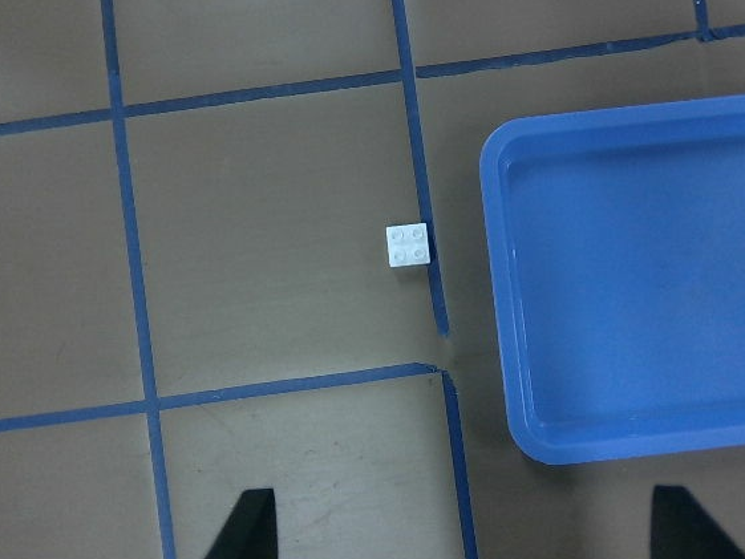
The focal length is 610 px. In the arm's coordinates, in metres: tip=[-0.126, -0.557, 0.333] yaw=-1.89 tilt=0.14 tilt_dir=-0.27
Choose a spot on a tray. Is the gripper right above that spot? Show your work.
Tray: pixel (664, 237)
Spot straight below the gripper: (438, 359)
Gap right in the image ≈ 0.185 m
Gap up in the image ≈ 0.099 m
Image right, in the arm's axes = (cos(yaw), sin(yaw)) = (cos(-1.89), sin(-1.89)) = (-0.314, -0.949)
Image up, in the arm's axes = (-sin(yaw), cos(yaw)) = (0.949, -0.314)
Move = gap right * image right + gap up * image up = 0.185 * (-0.314, -0.949) + 0.099 * (0.949, -0.314) = (0.036, -0.207) m
Target = tip + move = (-0.126, -0.557) + (0.036, -0.207) = (-0.090, -0.764) m
Distance to move = sqrt(0.036^2 + (-0.207)^2) = 0.210 m
Lined up (within 0.02 m)? 0.210 >= 0.02, so no
